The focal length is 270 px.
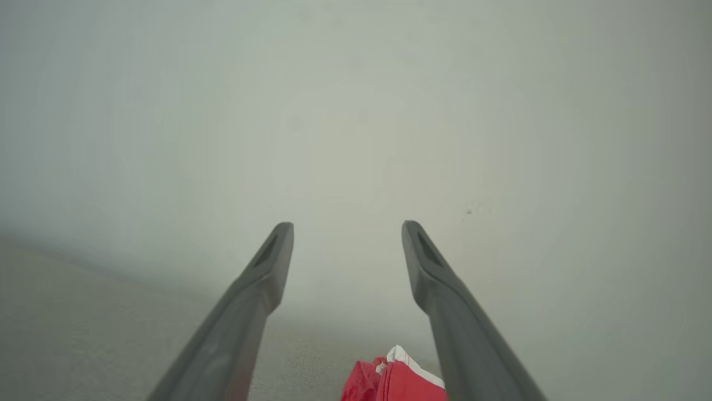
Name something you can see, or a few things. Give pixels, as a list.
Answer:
- garment (389, 382)

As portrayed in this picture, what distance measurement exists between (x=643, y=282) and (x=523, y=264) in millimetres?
237

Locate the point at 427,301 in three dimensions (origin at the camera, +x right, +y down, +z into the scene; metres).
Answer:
(0.022, 0.024, 0.084)

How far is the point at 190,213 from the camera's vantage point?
19.93 inches

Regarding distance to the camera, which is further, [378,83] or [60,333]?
[378,83]

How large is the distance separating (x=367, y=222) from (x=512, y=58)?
339 millimetres

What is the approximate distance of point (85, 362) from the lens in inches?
10.36

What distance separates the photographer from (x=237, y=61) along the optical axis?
0.427 meters

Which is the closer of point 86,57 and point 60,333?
point 60,333

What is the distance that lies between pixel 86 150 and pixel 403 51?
58.3 centimetres

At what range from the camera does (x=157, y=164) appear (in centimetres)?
48.2

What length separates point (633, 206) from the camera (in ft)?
1.486

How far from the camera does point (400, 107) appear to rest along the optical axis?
43.3cm

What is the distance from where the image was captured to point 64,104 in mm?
456

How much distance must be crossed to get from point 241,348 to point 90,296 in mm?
429

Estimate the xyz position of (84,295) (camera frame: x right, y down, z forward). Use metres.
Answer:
(-0.354, 0.095, 0.340)

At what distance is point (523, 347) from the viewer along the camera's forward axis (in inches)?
21.73
